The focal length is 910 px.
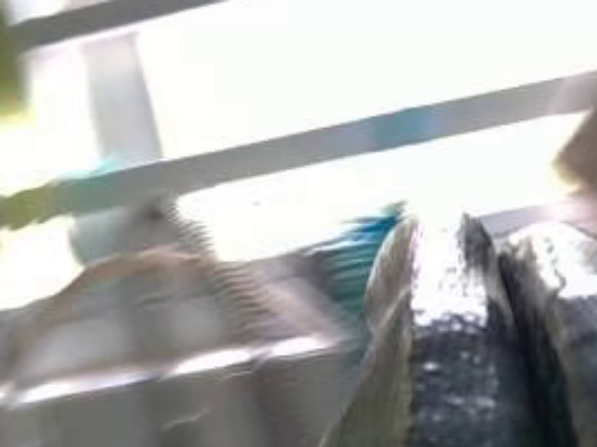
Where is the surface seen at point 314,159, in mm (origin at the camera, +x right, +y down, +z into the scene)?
(12, -41, 590)

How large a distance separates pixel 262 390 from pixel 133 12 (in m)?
0.274

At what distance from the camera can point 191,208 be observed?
604mm

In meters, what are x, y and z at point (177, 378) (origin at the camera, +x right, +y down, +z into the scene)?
(-0.070, 0.094, 0.547)

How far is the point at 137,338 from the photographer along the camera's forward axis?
0.564 m

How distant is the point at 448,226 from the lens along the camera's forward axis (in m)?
0.087

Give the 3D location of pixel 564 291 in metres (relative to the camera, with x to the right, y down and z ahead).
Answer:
(0.022, 0.006, 0.071)

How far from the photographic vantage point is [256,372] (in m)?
0.532

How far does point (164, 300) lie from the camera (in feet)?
1.797

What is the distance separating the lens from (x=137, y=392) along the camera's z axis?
55.6 cm

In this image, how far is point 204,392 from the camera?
0.539 metres

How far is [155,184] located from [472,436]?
565 millimetres

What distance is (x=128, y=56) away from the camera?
24.74 inches

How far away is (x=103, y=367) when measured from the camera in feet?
1.846

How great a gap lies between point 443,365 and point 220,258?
474mm
